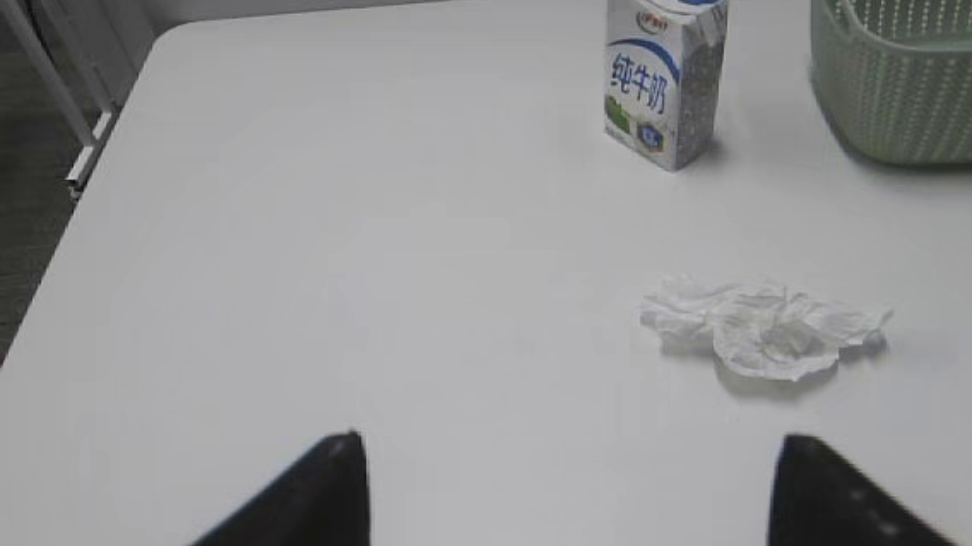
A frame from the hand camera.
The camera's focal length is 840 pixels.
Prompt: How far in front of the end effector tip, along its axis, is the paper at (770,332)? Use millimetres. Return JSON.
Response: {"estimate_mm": 285}

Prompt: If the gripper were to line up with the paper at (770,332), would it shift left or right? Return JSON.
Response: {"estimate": "right"}

